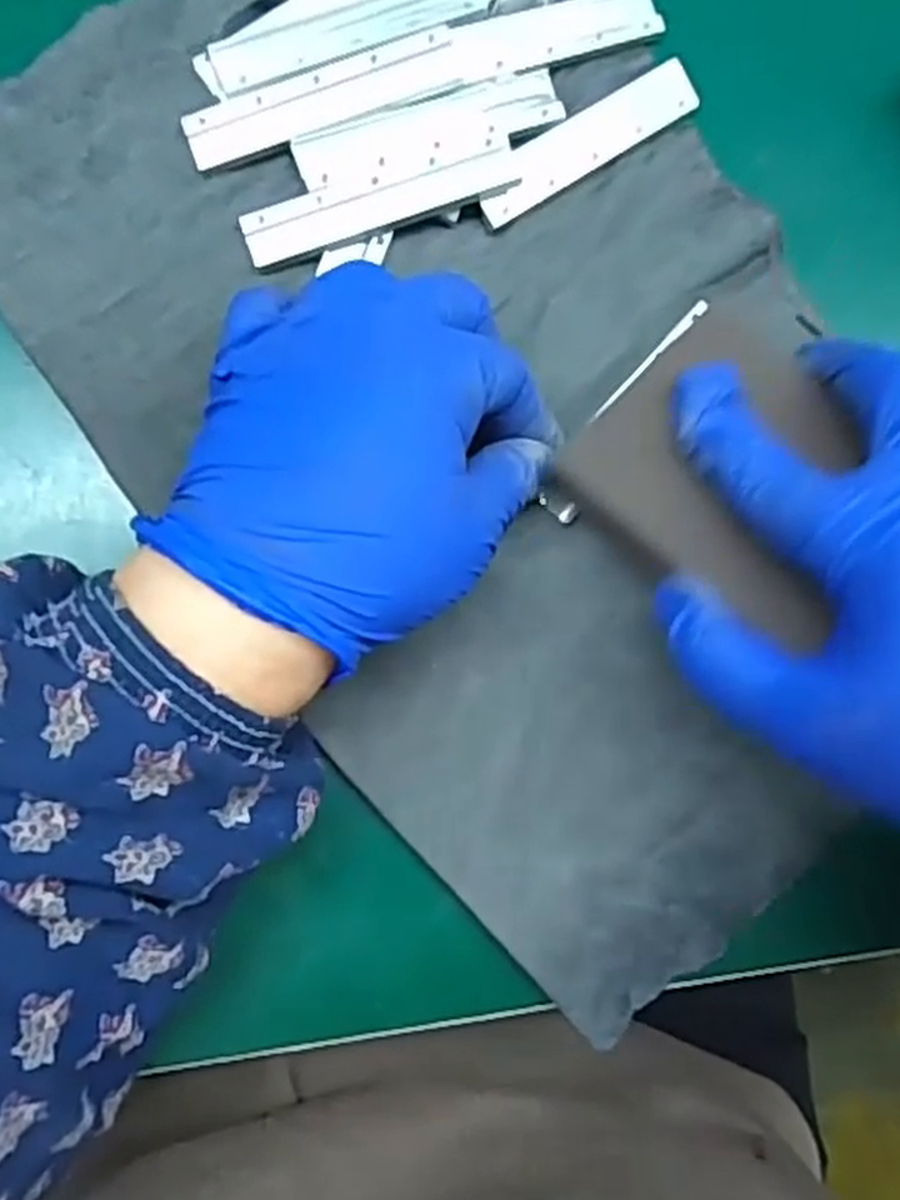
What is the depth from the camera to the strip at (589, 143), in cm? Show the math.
Opposite edges: (479, 206), (690, 79)
True size parallel to the image plane: about 7.6 cm
Apparent size = sqrt((690 - 479)^2 + (206 - 79)^2) = 246 px
Focal length: about 950 px
Depth = focal length * true size / apparent size = 950 * 7.6 / 246 = 29.3 cm
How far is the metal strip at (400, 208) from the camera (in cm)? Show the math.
Opposite edges: (249, 253), (520, 166)
True size parallel to the image plane: about 8.4 cm
Apparent size = sqrt((520 - 249)^2 + (253 - 166)^2) = 285 px
Depth = focal length * true size / apparent size = 950 * 8.4 / 285 = 28.0 cm
